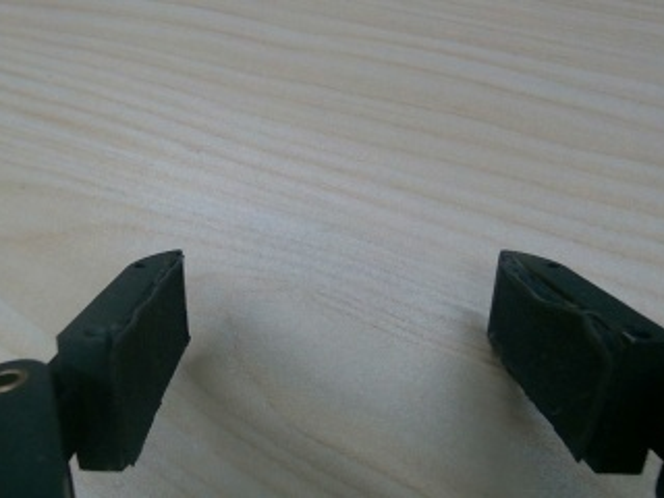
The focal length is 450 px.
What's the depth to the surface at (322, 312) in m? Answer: The camera is 0.113 m from the surface at (322, 312).
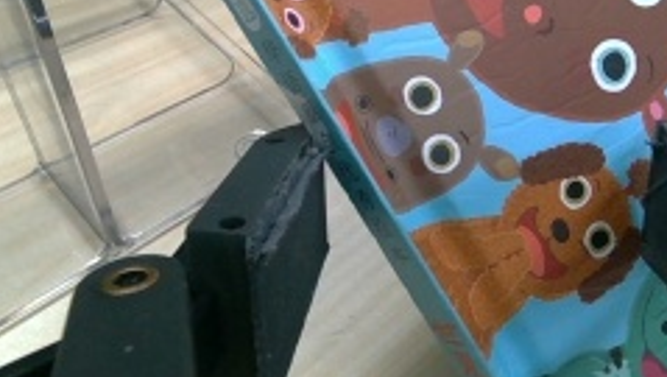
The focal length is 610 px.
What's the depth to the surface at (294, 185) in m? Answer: The camera is 0.085 m from the surface at (294, 185).
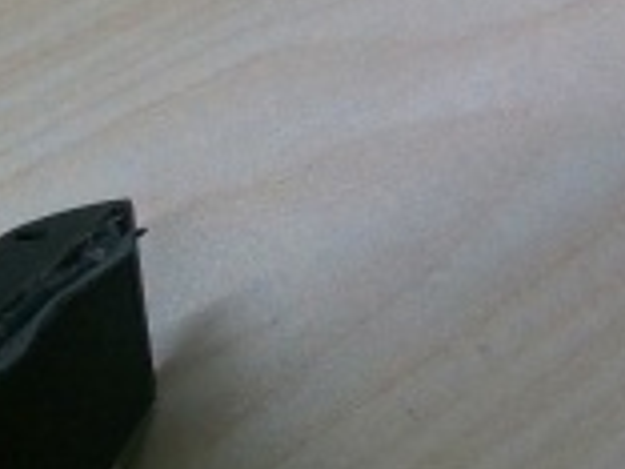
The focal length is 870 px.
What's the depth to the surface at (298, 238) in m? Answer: The camera is 0.112 m from the surface at (298, 238).
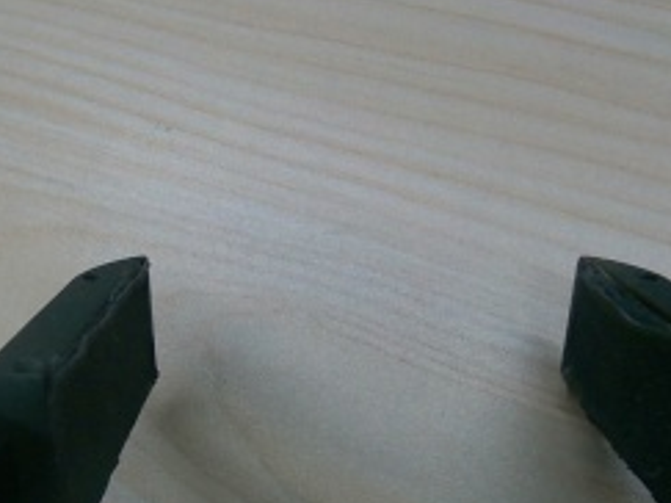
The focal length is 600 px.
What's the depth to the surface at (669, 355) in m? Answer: The camera is 0.069 m from the surface at (669, 355).
